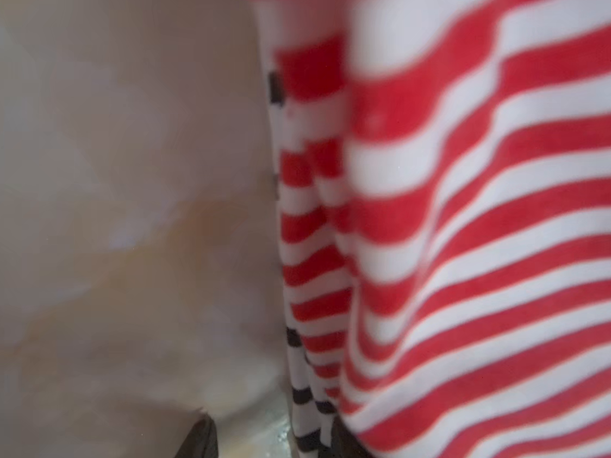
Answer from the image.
1. Along the viewing direction, how far away is the surface at (36,398)? No need to be exact.
About 0.07 m.
2. What is the direct line distance between the surface at (31,183) and the surface at (78,86)? No need to be exact.
I get 0.02 m.
3. Let me check the distance from the surface at (238,224) to the surface at (36,398). No need to be exact.
~0.06 m
4. distance the surface at (18,407) and the surface at (522,212)
No need to be exact.
Estimated: 0.11 m.
5. Could you estimate how far the surface at (238,224) is from the camera? No need to be exact.
About 0.08 m from the camera.
6. Guess how far the surface at (78,86) is from the lens. No need to be exact.
Approximately 0.06 m.
